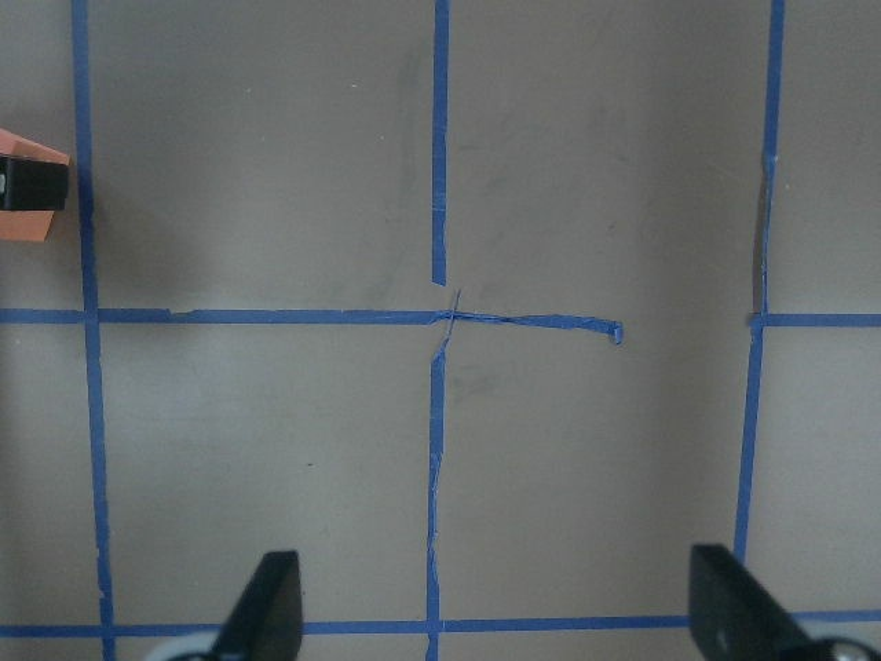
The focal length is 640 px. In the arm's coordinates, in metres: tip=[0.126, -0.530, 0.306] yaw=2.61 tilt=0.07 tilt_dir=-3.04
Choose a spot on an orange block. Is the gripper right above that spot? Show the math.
Orange block: pixel (19, 226)
Spot straight below the gripper: (439, 388)
Error right in the picture ~ -0.267 m
Error up in the picture ~ 0.119 m
Picture right, in the arm's axes = (cos(yaw), sin(yaw)) = (cos(2.61), sin(2.61)) = (-0.862, 0.507)
Picture up, in the arm's axes = (-sin(yaw), cos(yaw)) = (-0.507, -0.862)
Move = error right * picture right + error up * picture up = -0.267 * (-0.862, 0.507) + 0.119 * (-0.507, -0.862) = (0.170, -0.238) m
New position = tip + move = (0.126, -0.530) + (0.170, -0.238) = (0.296, -0.768) m
Length of the move = sqrt(0.170**2 + (-0.238)**2) = 0.292 m
Lined up (within 0.02 m)? 0.292 >= 0.02, so no
